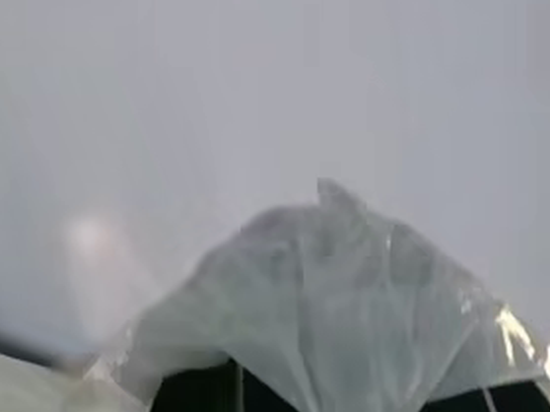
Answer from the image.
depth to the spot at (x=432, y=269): 7.7 centimetres
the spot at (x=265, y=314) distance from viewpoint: 7.4 centimetres
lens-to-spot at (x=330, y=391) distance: 6.8 centimetres
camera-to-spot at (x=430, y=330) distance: 7.1 centimetres
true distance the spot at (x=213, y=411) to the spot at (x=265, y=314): 1.1 centimetres
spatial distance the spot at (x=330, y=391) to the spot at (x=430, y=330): 1.1 centimetres
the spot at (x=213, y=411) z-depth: 6.5 centimetres
